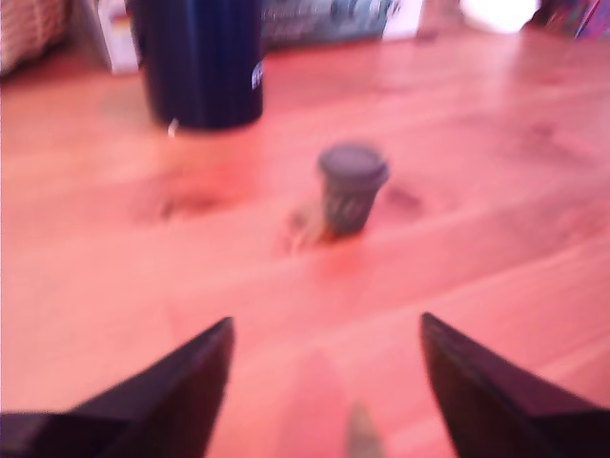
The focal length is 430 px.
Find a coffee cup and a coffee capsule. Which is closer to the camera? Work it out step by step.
Coffee cup: pixel (201, 59), depth ≈ 25.9 cm
Coffee capsule: pixel (352, 187), depth ≈ 19.8 cm
Comparison: 19.8 < 25.9
Closer to the camera: coffee capsule
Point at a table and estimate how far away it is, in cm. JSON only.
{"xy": [496, 230], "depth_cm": 23.6}
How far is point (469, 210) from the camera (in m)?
0.248
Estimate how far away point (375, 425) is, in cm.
15.5
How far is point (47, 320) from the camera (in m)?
0.179
